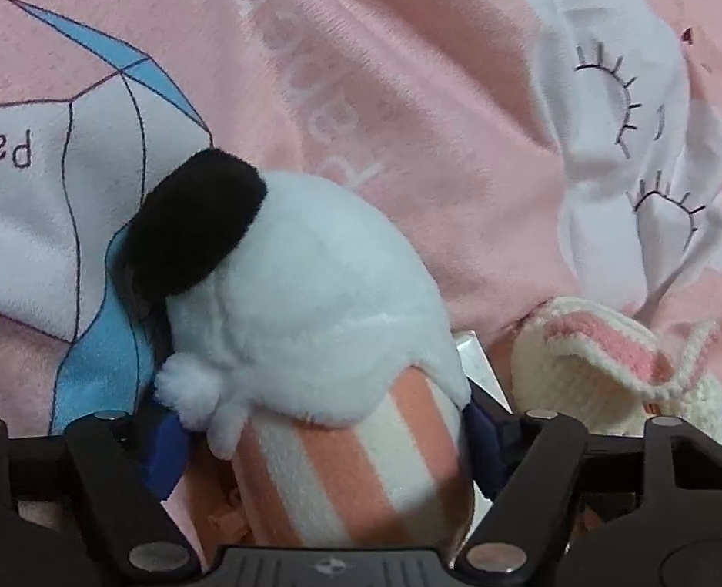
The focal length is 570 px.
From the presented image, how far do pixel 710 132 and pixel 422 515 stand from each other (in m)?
0.307

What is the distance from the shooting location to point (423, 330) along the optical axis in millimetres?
117

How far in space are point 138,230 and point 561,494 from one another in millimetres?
94

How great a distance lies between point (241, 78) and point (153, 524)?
0.145 metres

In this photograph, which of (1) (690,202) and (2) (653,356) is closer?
(2) (653,356)

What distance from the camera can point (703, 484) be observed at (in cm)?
7.6

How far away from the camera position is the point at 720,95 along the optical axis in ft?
0.987

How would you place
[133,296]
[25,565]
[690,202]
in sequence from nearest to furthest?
[25,565] < [133,296] < [690,202]

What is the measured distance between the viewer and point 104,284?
11.4 cm

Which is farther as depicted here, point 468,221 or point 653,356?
point 468,221

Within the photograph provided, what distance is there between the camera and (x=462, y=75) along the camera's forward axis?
217 millimetres

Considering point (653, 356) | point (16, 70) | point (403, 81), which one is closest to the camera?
point (16, 70)

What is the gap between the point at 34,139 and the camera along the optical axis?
9.7 cm

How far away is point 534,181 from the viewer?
23.2 cm

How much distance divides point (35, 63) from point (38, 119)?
0.53 inches

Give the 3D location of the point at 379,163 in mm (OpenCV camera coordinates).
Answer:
(7, -46, 200)

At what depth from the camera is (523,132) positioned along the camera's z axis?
0.766ft

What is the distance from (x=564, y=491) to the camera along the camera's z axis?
0.256ft

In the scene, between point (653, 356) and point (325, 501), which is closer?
point (325, 501)

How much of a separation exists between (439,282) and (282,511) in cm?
12.3

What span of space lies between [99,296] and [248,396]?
39mm

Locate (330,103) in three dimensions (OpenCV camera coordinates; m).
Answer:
(-0.010, -0.066, 0.193)

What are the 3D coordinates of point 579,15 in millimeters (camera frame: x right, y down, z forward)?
(109, -134, 244)
